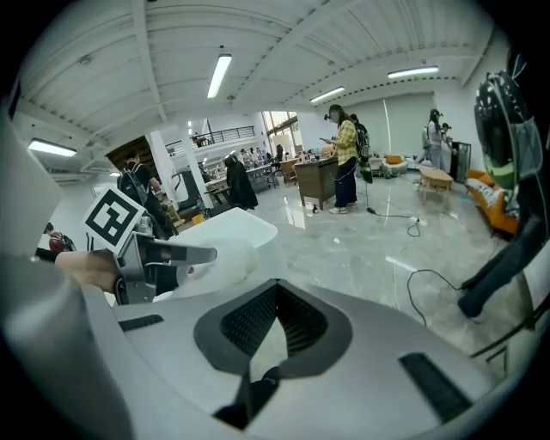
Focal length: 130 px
<question>What is the direct line distance between the spot at pixel (363, 290) and the spot at pixel (204, 263), in centimeters?</question>
<answer>99.9 cm</answer>
<question>What is the direct line distance between the spot at pixel (311, 267) and the spot at pixel (187, 262), in centimeters?</question>
<answer>105.2 cm</answer>
<question>What is the direct line distance between the spot at pixel (299, 185) and the spot at pixel (322, 104), in centimeters?</question>
<answer>424.7 cm</answer>
